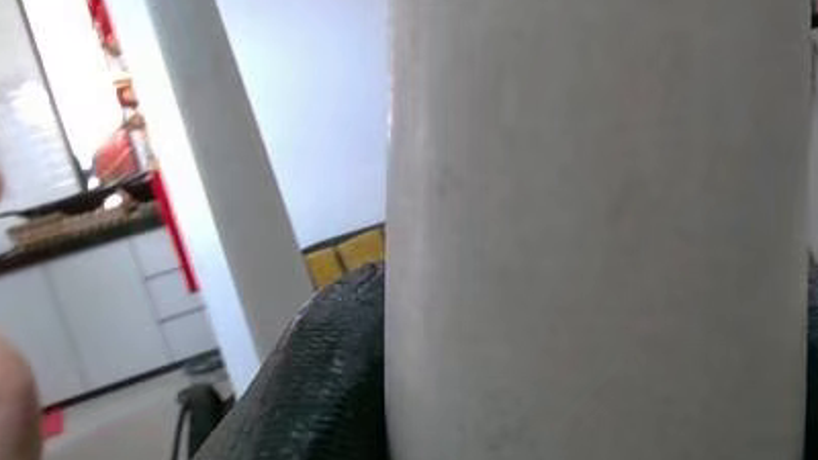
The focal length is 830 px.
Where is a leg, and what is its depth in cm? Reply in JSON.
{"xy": [598, 203], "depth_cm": 5.5}
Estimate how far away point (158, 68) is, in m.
0.436
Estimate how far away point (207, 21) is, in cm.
45.3
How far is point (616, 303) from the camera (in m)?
0.055
